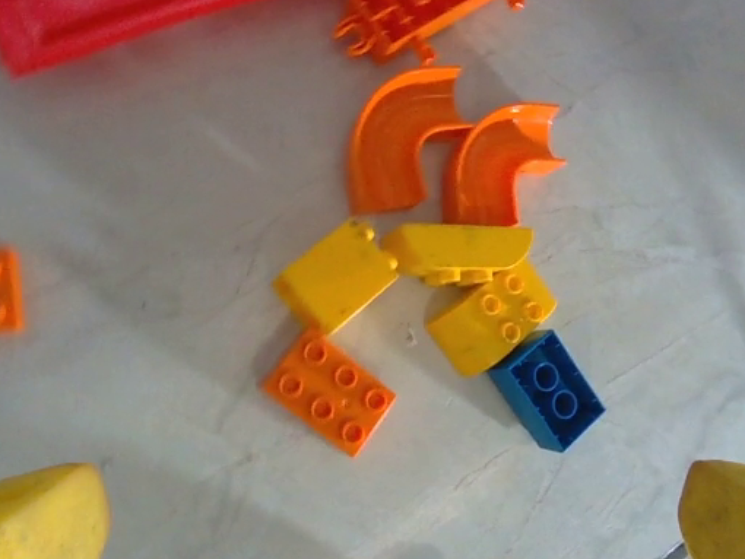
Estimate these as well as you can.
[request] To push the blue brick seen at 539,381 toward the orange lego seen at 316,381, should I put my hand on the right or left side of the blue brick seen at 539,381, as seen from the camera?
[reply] right
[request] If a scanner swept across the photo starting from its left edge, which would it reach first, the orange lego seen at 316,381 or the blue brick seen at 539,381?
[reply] the orange lego
